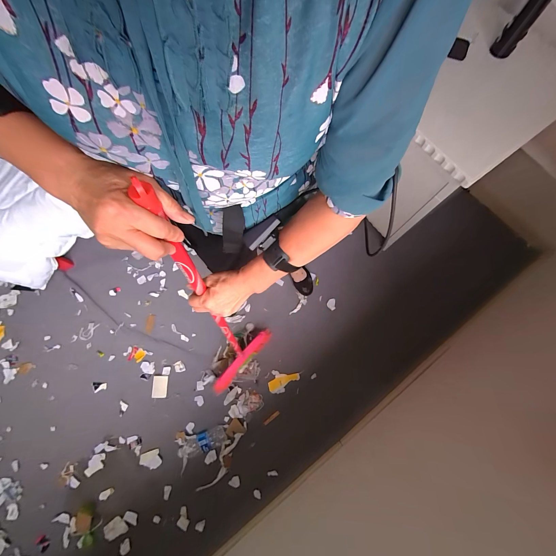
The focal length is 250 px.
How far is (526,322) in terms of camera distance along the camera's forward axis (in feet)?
3.475

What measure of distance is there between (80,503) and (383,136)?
5.487 feet

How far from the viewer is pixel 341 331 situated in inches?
50.43

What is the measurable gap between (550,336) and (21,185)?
208.9 cm

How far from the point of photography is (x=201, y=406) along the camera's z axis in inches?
46.14

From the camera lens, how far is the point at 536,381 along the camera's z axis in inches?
37.66

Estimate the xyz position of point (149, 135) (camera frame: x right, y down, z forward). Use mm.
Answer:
(-103, -114, 201)

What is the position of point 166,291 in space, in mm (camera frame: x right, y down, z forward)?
(-576, 68, 1296)

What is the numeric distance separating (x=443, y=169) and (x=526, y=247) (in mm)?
825

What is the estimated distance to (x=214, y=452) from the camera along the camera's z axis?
1123mm

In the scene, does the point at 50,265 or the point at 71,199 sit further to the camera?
the point at 50,265

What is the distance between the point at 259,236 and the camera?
1.354ft

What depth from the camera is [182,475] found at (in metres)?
1.107

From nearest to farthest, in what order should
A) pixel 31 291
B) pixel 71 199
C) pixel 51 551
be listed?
pixel 71 199, pixel 51 551, pixel 31 291

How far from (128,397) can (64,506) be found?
48.2 centimetres

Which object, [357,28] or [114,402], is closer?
[357,28]

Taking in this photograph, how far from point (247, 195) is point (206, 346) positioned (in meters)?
1.076

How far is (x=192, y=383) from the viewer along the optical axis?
1.203 m

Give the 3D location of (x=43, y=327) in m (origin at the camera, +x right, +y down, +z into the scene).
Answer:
(-1.153, 0.242, 1.236)

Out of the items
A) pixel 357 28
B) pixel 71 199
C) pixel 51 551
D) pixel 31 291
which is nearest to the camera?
pixel 357 28

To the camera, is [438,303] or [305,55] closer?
[305,55]

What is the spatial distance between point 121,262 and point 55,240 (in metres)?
0.313

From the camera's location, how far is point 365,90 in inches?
7.31
